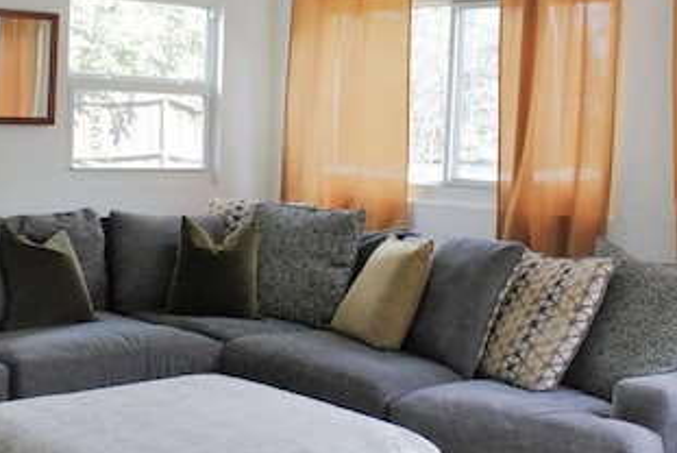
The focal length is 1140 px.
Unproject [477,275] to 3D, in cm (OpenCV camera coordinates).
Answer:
(50, 18, 415)

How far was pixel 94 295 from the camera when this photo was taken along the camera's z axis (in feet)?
15.9

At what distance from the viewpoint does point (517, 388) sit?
3.83 m

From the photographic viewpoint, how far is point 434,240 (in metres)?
4.65

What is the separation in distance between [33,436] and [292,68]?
317cm

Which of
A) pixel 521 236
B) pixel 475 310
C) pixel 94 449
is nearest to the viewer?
pixel 94 449

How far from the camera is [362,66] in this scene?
18.0 ft

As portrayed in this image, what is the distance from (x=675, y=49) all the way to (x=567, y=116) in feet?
1.69

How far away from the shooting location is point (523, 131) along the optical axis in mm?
4830

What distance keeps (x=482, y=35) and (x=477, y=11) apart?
0.11 metres

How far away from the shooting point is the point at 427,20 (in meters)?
5.42

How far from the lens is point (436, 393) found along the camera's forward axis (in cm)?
373

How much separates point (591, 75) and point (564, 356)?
1.33 metres

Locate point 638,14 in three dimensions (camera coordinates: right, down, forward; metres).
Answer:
(1.18, -0.84, 4.55)

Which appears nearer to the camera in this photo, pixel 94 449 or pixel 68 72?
pixel 94 449

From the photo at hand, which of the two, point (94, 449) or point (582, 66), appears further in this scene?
point (582, 66)

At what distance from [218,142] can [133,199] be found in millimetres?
580

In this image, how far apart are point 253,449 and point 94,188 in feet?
8.93

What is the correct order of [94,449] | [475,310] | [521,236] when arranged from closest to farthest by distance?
[94,449] → [475,310] → [521,236]

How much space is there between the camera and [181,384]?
365cm

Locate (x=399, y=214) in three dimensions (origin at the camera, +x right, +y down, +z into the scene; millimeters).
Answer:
(284, -56, 5358)

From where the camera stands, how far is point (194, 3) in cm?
576
